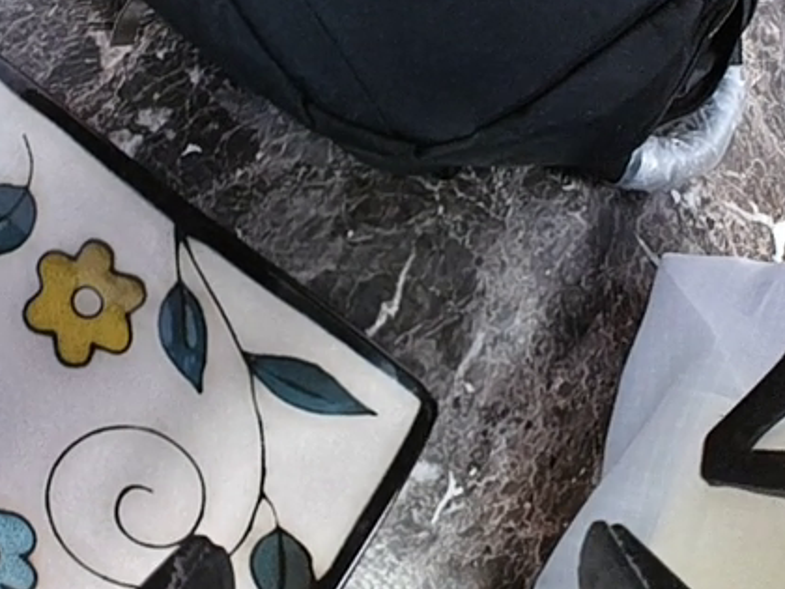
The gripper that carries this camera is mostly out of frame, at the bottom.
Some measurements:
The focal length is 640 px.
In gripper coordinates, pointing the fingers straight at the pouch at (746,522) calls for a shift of 9.9 cm to the right and 5.3 cm down.
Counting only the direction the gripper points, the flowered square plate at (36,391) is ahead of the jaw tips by 5.9 cm.
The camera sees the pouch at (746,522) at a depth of 15.2 cm.
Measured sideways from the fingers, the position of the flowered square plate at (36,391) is 10.1 cm to the left.
